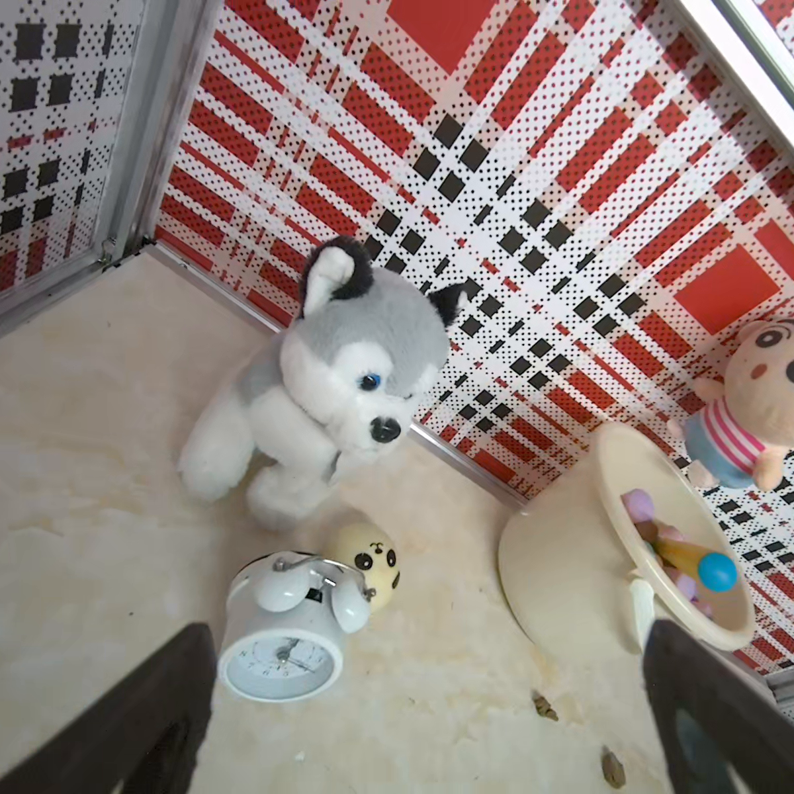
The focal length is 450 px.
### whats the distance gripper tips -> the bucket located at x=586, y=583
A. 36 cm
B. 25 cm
A

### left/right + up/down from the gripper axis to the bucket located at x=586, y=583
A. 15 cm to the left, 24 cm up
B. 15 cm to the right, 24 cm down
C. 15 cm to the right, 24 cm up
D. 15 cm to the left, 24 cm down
B

